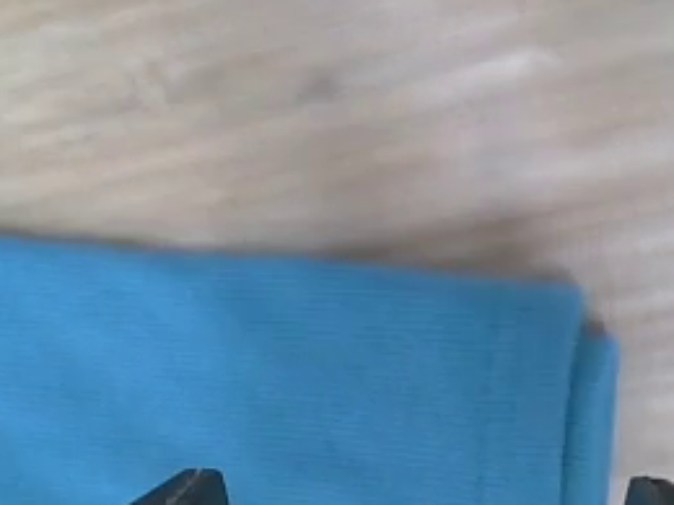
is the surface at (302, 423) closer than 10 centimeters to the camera no
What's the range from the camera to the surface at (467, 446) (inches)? around 8.0 inches
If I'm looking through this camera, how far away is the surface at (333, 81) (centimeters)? around 21.4 centimeters
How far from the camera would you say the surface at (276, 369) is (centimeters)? around 21.6 centimeters
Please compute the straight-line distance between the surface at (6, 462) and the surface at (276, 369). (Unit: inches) around 2.6 inches
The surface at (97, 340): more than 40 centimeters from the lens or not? no
